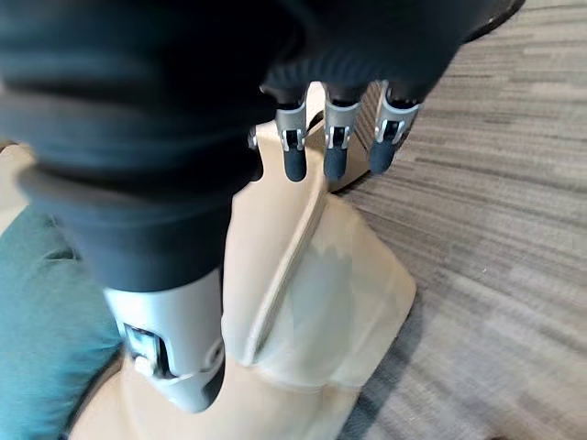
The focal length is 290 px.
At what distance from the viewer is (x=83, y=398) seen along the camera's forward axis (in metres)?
0.493

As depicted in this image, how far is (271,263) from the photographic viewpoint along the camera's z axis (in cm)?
30.6

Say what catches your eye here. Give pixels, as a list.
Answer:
- blue cushion [46,322]

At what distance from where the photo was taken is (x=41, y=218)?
0.587 m

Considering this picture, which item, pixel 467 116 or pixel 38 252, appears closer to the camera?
pixel 38 252

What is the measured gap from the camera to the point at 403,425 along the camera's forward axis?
1.793ft

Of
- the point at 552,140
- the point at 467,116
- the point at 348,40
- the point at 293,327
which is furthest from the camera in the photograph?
the point at 467,116

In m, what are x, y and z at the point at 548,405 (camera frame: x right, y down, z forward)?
(0.423, 0.270, 0.449)

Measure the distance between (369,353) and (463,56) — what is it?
32.83 inches

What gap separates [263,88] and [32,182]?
0.057 meters

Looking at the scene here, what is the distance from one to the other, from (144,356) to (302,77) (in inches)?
6.04

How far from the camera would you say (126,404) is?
412mm

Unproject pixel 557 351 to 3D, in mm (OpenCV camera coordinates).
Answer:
(453, 193, 471)

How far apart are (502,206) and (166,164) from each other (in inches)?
28.74

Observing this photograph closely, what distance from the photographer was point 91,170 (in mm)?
60

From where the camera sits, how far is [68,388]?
49.3cm

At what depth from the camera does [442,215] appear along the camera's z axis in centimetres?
66.2
